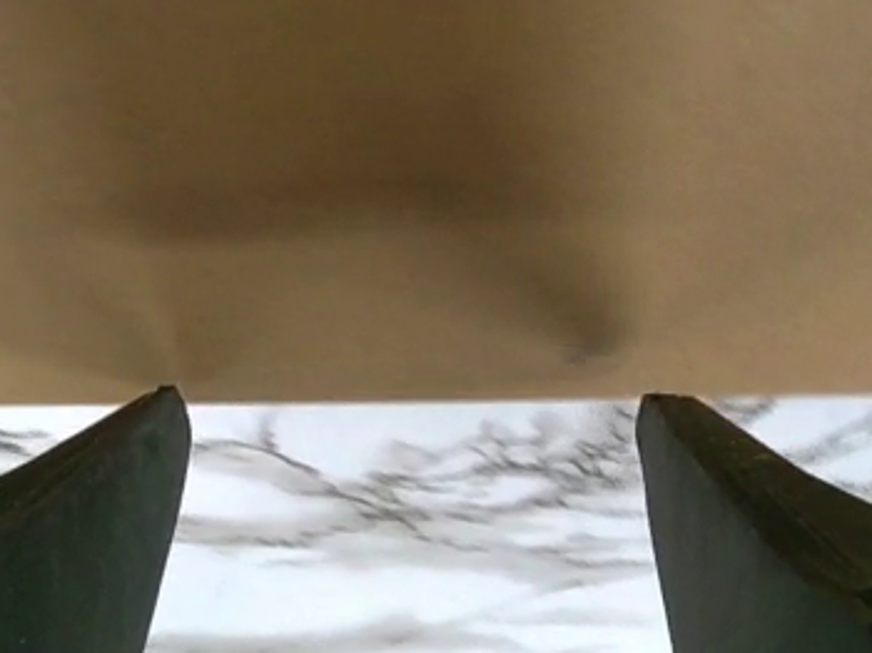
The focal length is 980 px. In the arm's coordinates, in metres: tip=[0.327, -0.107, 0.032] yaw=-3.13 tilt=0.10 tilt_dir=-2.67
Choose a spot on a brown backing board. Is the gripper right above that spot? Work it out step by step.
Brown backing board: at (232, 41)
Spot straight below the gripper: (414, 339)
Offset right in the image ≈ -0.019 m
Offset up in the image ≈ 0.058 m
Image right, in the arm's axes = (cos(yaw), sin(yaw)) = (cos(-3.13), sin(-3.13)) = (-1.000, -0.012)
Image up, in the arm's axes = (-sin(yaw), cos(yaw)) = (0.012, -1.000)
Move = offset right * image right + offset up * image up = -0.019 * (-1.000, -0.012) + 0.058 * (0.012, -1.000) = (0.020, -0.058) m
Goal = tip + move = (0.327, -0.107) + (0.020, -0.058) = (0.347, -0.165) m
Distance to move = sqrt(0.020^2 + (-0.058)^2) = 0.061 m
Lined up (within 0.02 m)? 0.061 >= 0.02, so no
